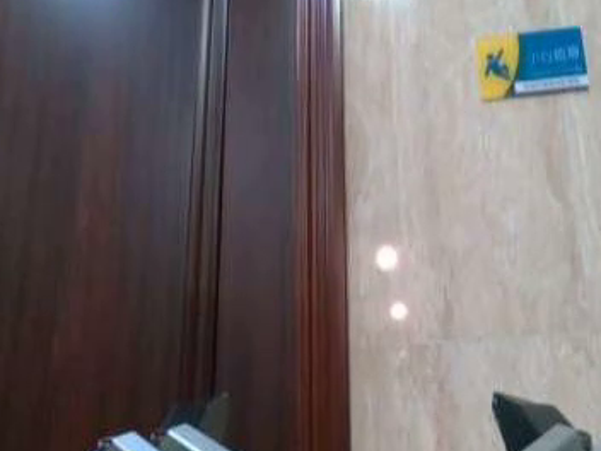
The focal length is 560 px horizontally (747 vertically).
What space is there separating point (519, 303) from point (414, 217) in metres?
0.133

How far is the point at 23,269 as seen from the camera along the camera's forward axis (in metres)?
0.827

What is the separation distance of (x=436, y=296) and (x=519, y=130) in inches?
6.93

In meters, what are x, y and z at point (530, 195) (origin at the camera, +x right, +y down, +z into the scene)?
(0.256, -0.025, 0.601)

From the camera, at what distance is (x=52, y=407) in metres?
0.766

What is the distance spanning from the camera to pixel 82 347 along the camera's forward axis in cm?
77.8

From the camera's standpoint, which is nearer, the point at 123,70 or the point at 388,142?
the point at 388,142

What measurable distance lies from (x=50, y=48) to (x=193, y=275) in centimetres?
39.4

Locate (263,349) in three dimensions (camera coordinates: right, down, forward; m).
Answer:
(-0.046, 0.120, 0.724)

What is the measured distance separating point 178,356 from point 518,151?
471 mm

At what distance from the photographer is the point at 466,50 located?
0.658m

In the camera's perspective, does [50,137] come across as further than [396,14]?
Yes

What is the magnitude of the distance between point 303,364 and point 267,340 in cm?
14.3

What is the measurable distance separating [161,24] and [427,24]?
429 mm

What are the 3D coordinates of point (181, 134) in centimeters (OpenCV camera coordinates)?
(-17.2, -10.1, 82.3)

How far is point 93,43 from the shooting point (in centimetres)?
89.6

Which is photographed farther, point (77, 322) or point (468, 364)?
point (77, 322)

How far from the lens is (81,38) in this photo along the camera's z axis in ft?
2.962

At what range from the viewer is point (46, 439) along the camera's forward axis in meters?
0.757

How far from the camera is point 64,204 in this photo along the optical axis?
2.750 ft

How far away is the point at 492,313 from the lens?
57.9 cm
